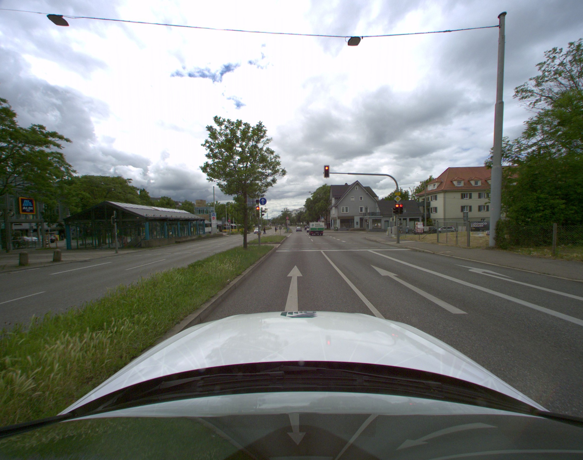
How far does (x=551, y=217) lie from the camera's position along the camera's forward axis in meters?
10.4

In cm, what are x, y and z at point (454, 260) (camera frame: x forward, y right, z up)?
(943, 687, -136)

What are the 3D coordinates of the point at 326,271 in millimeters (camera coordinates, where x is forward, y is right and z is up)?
(7609, 1088, -1472)

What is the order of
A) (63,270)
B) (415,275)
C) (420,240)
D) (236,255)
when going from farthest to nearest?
(420,240) → (63,270) → (236,255) → (415,275)

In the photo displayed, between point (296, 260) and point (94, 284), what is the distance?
711 cm

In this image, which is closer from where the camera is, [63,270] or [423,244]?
[63,270]

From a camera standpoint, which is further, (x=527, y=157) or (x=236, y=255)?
(x=527, y=157)

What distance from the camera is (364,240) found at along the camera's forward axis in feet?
76.4

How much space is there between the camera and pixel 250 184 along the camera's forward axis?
12.2m

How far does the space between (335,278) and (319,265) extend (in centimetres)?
211

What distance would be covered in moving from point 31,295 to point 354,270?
9.43 meters

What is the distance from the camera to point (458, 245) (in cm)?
1356

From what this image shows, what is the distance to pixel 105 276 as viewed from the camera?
8039mm

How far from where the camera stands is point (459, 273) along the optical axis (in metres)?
6.97

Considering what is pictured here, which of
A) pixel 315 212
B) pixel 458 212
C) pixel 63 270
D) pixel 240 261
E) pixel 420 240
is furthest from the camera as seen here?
pixel 315 212

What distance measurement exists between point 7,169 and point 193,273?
923 inches

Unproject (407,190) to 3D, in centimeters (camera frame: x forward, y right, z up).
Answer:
(5724, 2943, 986)

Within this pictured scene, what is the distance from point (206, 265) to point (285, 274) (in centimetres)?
254

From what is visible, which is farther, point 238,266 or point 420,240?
point 420,240

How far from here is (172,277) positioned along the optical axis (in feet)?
17.6

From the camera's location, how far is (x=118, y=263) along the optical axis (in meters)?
11.6

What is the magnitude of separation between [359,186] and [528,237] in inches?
1712

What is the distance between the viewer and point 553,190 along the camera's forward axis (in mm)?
10528
